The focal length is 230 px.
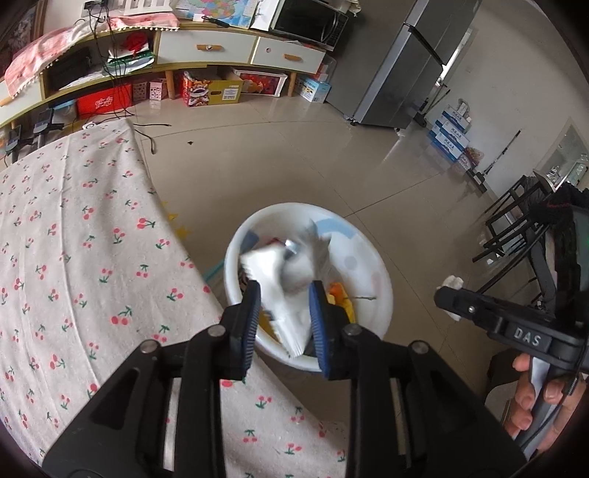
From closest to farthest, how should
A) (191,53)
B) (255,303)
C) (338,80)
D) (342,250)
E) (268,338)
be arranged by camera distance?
(255,303) < (268,338) < (342,250) < (191,53) < (338,80)

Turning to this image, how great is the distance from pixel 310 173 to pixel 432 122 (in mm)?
2985

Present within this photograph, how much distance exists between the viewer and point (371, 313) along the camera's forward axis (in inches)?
9.56

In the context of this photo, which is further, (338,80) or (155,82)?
(338,80)

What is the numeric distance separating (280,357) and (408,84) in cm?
175.7

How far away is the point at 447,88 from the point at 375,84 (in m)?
2.356

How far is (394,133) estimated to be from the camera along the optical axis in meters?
1.642

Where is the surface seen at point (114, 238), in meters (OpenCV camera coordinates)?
(-0.150, 0.006, 0.158)

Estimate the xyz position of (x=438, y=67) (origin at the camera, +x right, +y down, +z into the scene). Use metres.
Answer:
(1.218, -1.302, 1.115)

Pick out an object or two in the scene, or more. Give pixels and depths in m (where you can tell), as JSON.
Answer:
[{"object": "white bin", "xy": [375, 272], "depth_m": 0.262}, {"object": "cherry-print tabletop", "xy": [73, 257]}, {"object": "blurred wrapper", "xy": [279, 279]}]

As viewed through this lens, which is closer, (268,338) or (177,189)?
(268,338)

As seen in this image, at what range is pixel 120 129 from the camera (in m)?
0.236

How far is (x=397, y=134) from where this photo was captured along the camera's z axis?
166.5cm

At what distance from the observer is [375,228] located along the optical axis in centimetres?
79.1

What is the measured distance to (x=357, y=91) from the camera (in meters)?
1.200

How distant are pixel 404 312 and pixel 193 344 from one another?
719 mm

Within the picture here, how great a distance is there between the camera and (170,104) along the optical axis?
0.861 metres

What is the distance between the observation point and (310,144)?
39.00 inches
